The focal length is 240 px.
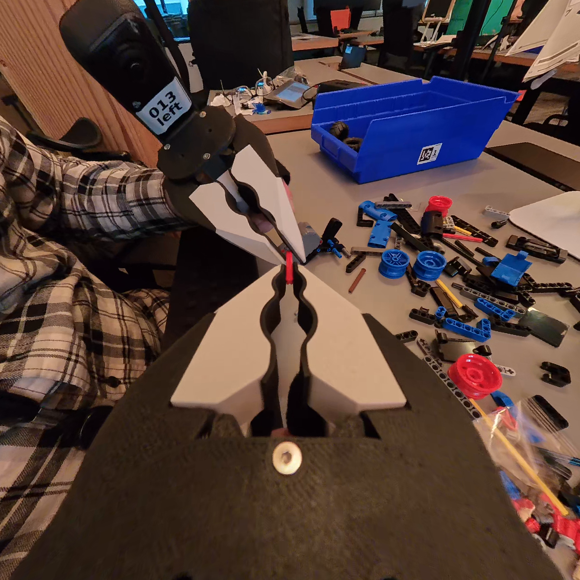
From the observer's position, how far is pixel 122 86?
15.2cm

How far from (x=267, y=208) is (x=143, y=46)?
11.4 cm

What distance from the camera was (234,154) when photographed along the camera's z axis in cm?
19.4

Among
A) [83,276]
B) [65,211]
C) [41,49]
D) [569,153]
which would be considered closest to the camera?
[83,276]

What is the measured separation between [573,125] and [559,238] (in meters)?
2.273

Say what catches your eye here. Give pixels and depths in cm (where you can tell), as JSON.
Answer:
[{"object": "clear plastic bag", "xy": [539, 464]}, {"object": "blue bin", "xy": [404, 125], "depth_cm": 38.0}, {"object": "grey table", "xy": [338, 193], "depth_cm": 42.4}, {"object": "red wheel hub", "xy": [475, 375], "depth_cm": 19.7}]

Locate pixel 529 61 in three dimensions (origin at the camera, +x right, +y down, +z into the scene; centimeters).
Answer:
(140.3, -134.1, 142.8)

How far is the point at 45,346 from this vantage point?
0.163 meters

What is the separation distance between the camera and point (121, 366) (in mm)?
228

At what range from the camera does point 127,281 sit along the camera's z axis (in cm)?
48.6

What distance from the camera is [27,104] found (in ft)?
1.509

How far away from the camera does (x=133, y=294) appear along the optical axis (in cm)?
39.9

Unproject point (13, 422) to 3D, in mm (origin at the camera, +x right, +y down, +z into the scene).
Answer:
(-166, 80, 146)

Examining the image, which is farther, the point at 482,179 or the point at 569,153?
the point at 569,153

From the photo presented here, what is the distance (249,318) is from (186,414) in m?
0.038

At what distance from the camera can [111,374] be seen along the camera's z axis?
0.708 ft

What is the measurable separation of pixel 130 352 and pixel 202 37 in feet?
3.900
